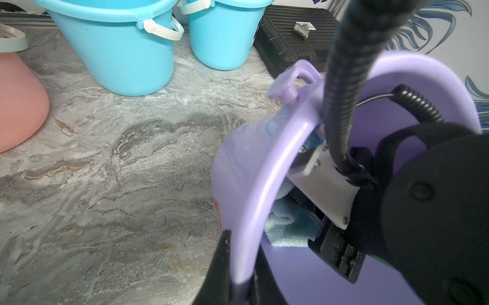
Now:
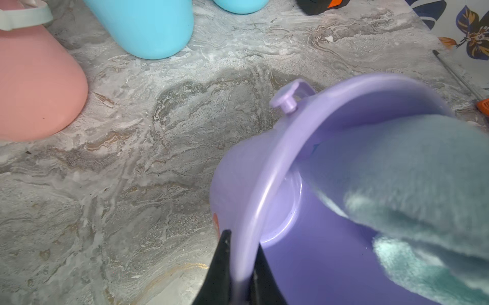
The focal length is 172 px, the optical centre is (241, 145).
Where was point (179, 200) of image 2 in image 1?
[120, 245]
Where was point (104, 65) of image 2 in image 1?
[73, 93]
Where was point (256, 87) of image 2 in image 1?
[224, 133]
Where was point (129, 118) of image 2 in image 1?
[86, 148]
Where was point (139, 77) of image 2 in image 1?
[109, 110]
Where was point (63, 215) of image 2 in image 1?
out of view
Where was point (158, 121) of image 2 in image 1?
[117, 155]
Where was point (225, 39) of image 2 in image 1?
[201, 88]
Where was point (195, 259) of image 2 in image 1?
out of view
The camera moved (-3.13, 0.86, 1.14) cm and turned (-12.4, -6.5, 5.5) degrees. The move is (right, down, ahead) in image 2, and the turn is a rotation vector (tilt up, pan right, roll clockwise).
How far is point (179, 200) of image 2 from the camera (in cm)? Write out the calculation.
Same point in image 1: (120, 245)
Lens distortion: small, but non-square pixels can throw off triangulation
Depth ~ 27.4 cm
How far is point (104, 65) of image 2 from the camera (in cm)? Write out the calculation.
Same point in image 1: (73, 93)
Lens distortion: small, but non-square pixels can throw off triangulation
Depth ~ 32.2 cm
